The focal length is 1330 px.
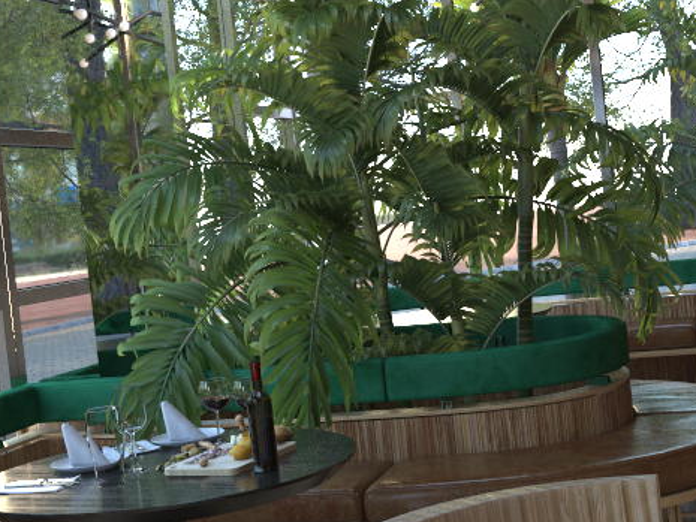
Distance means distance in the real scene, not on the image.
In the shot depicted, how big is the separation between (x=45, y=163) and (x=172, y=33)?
85.3 inches

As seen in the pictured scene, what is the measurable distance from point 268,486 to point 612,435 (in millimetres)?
2014

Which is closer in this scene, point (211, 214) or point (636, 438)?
point (636, 438)

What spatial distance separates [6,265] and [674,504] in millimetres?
2865

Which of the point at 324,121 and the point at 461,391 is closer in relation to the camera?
the point at 461,391

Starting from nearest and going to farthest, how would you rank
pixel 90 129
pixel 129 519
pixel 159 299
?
pixel 129 519 → pixel 159 299 → pixel 90 129

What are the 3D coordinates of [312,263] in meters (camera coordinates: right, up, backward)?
(-0.14, -0.01, -5.11)

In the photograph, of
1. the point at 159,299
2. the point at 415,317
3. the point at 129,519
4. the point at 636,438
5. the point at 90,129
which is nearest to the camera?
the point at 129,519

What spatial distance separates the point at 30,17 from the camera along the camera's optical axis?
18.0 feet

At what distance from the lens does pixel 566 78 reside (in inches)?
357

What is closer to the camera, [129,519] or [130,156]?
[129,519]

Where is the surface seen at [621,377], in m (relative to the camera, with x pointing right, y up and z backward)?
(1.09, -0.46, -5.32)

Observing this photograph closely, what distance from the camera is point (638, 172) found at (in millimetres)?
8974

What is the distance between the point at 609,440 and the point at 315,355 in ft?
3.70

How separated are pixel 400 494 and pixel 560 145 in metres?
5.01

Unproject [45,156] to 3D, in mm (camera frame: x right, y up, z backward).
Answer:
(-1259, 436, -5497)

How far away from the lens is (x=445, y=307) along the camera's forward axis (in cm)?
555

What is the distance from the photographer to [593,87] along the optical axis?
29.4ft

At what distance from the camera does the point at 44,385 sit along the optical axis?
17.9ft

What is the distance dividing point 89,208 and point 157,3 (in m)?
1.34

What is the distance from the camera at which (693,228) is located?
350 inches

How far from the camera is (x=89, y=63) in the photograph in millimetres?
5646

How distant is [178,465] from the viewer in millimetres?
3671
